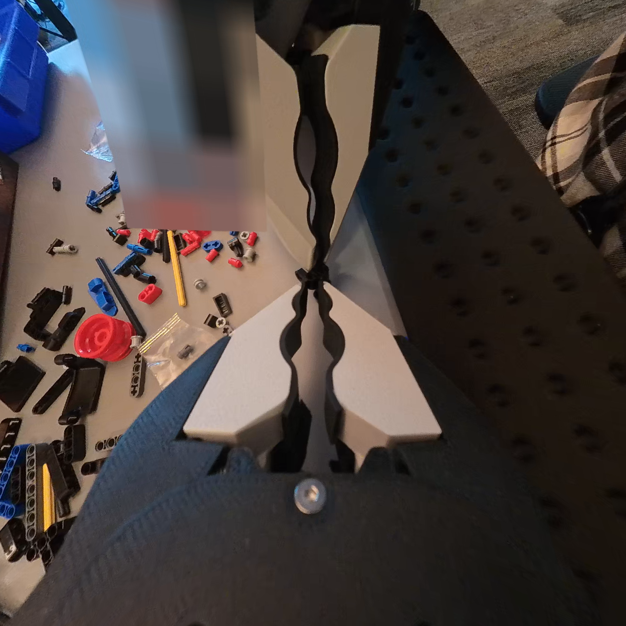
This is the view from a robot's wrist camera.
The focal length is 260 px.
Input: At what distance from the camera does the black perforated board located at <508, 271> appear? No need to be exact. Tell me briefly.
Output: Estimated at 13 centimeters.
Input: For this image, determine the depth of the yellow axle located at <176, 267>. No need to be exact. Tell me briefly.
Output: I'd say 20 centimeters.
Input: Find which of the red wheel hub located at <101, 338> and the blue bin located at <20, 84> lies farther from the camera. Tell me briefly.
Output: The more distant is the blue bin.
Input: How much distance separates the camera from the plastic bag located at <169, 345>? No need to be exact. Tell me briefly.
Output: 18 centimeters or so.
Input: how far between the red wheel hub located at <101, 338> and the yellow axle located at <176, 267>
No need to be exact. Tell me briefly.
Output: Roughly 7 centimeters in a straight line.
Input: Which one is farther, camera-wise: the table located at <264, 271> or the spot at pixel <199, 384>? Tell me briefly.
Output: The table located at <264, 271>, I'd say.
